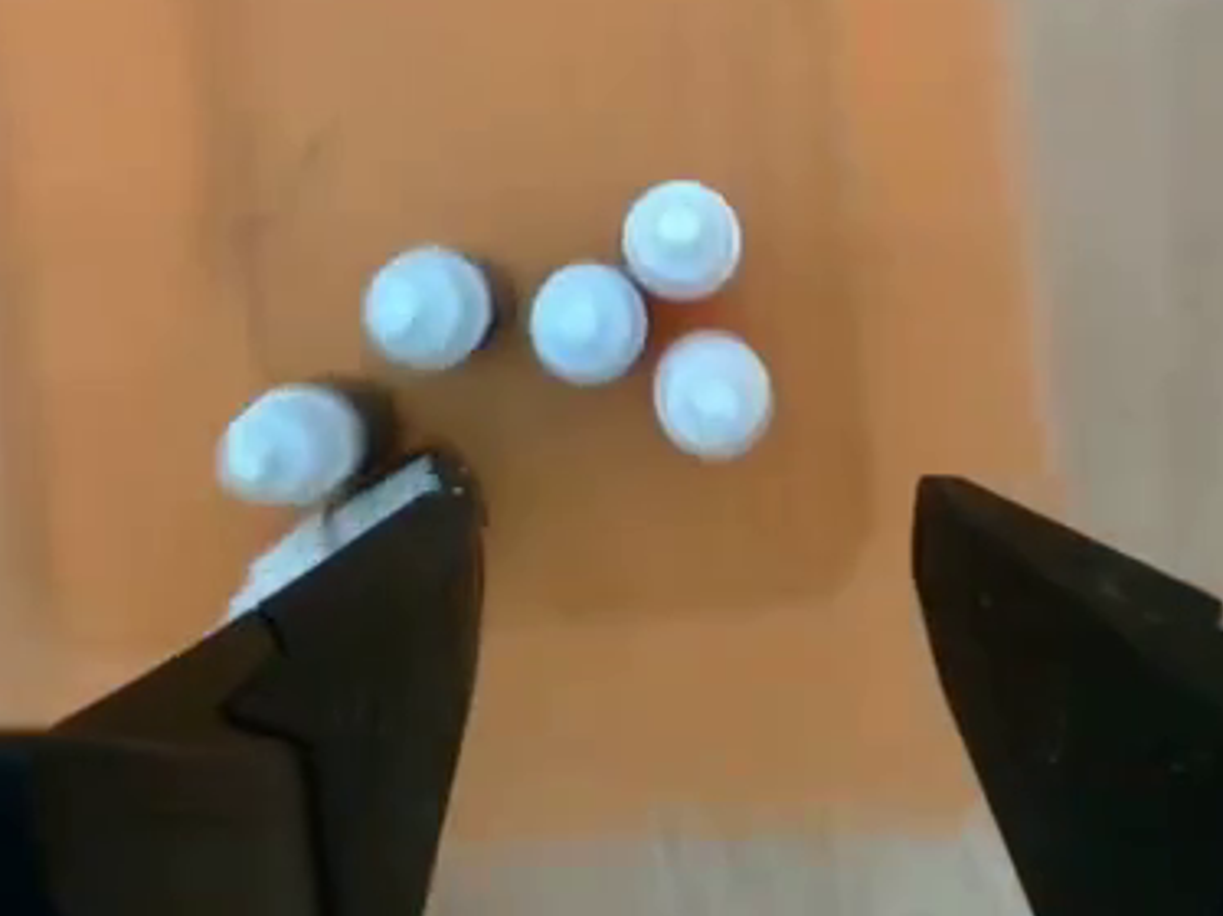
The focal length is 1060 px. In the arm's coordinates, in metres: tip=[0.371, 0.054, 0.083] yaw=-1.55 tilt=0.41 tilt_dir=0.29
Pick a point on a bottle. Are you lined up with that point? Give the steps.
Bottle: pixel (678, 220)
Spot straight below the gripper: (711, 463)
Error right in the picture ≈ -0.005 m
Error up in the picture ≈ 0.038 m
Picture right, in the arm's axes = (cos(yaw), sin(yaw)) = (cos(-1.55), sin(-1.55)) = (0.021, -1.000)
Picture up, in the arm's axes = (-sin(yaw), cos(yaw)) = (1.000, 0.021)
Move = error right · picture right + error up · picture up = -0.005 · (0.021, -1.000) + 0.038 · (1.000, 0.021) = (0.038, 0.006) m
New position = tip + move = (0.371, 0.054) + (0.038, 0.006) = (0.409, 0.060) m
Distance to move = √(0.038² + 0.006²) = 0.038 m
Lined up (within 0.02 m)? 0.038 ≥ 0.02, so no
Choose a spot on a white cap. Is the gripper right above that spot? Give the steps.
White cap: pixel (707, 377)
Spot straight below the gripper: (711, 463)
Error right in the picture ≈ -0.001 m
Error up in the picture ≈ 0.014 m
Picture right, in the arm's axes = (cos(yaw), sin(yaw)) = (cos(-1.55), sin(-1.55)) = (0.021, -1.000)
Picture up, in the arm's axes = (-sin(yaw), cos(yaw)) = (1.000, 0.021)
Move = error right · picture right + error up · picture up = -0.001 · (0.021, -1.000) + 0.014 · (1.000, 0.021) = (0.014, 0.001) m
New position = tip + move = (0.371, 0.054) + (0.014, 0.001) = (0.385, 0.055) m
Distance to move = √(0.014² + 0.001²) = 0.014 m
Lined up (within 0.02 m)? 0.014 < 0.02, so yes
